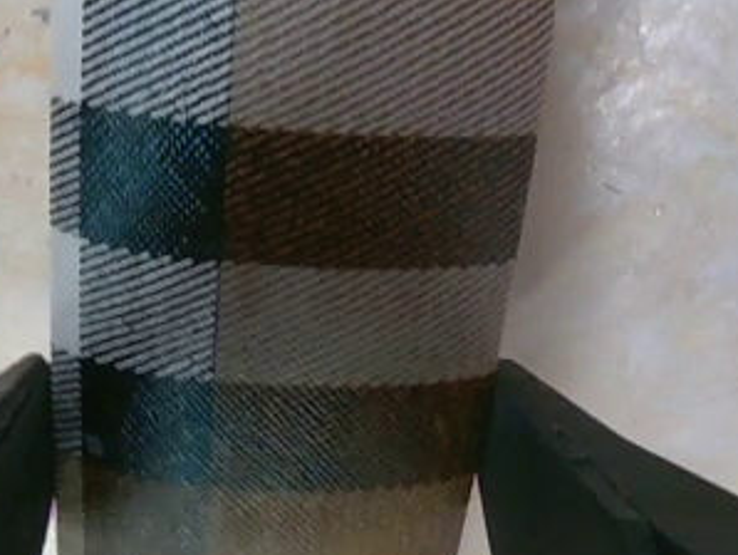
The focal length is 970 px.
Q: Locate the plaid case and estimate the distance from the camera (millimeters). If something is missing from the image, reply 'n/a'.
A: (288,261), 117mm
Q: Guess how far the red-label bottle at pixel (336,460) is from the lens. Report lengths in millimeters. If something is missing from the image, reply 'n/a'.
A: n/a
